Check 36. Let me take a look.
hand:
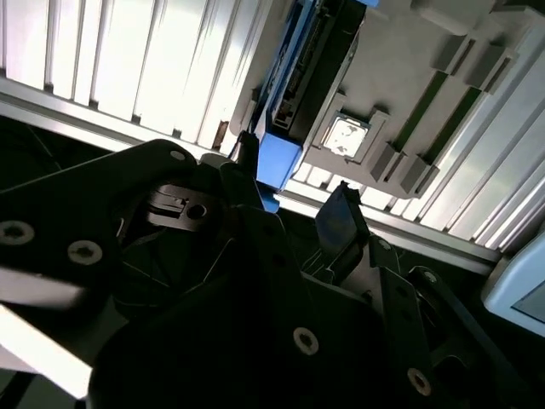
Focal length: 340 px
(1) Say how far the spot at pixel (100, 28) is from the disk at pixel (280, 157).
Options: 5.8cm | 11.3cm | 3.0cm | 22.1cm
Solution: 22.1cm
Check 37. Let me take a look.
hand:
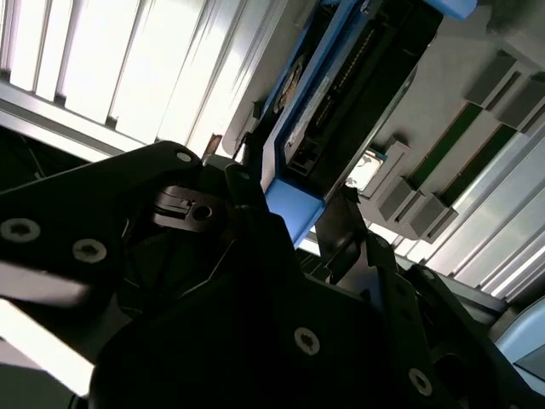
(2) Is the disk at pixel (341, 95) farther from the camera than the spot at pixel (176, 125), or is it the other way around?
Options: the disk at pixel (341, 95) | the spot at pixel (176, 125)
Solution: the spot at pixel (176, 125)
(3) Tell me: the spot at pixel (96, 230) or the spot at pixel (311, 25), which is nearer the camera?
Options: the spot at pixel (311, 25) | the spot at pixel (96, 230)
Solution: the spot at pixel (96, 230)
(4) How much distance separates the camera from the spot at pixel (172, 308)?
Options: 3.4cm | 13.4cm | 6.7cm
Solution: 6.7cm
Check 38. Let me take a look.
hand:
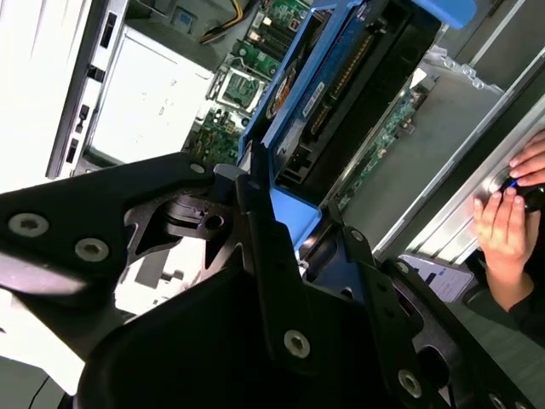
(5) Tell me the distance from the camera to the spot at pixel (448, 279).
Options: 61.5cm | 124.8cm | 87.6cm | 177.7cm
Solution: 61.5cm
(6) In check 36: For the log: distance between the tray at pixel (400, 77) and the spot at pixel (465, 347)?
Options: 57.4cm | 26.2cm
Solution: 26.2cm
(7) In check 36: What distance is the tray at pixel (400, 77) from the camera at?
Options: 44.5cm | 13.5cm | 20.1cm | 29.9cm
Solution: 29.9cm
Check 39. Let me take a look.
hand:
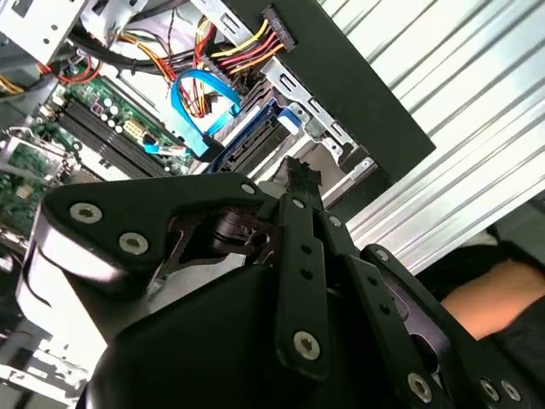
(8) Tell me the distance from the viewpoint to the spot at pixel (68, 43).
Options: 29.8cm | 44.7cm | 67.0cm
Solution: 29.8cm
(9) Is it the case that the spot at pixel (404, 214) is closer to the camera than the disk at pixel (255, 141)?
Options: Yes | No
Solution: No
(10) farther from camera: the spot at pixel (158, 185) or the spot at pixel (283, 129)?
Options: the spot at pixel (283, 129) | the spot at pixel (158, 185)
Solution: the spot at pixel (283, 129)
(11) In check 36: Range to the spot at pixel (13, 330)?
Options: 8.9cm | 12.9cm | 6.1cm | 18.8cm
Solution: 6.1cm
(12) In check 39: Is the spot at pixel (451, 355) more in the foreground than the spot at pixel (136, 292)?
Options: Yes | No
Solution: No
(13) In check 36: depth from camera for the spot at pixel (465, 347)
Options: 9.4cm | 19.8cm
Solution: 9.4cm
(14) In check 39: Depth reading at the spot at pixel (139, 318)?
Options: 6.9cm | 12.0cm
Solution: 6.9cm
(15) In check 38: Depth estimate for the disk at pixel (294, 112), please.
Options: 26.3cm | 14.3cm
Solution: 14.3cm
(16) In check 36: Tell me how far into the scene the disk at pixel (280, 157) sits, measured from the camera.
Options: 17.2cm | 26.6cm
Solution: 17.2cm
